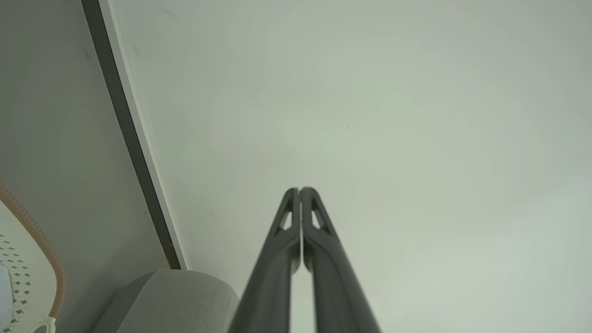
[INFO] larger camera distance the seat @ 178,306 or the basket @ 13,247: seat
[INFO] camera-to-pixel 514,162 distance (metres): 0.719
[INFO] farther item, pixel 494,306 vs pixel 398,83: pixel 494,306
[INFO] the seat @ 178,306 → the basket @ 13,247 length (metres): 0.359
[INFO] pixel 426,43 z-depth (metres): 0.586
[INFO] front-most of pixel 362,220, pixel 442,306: pixel 362,220
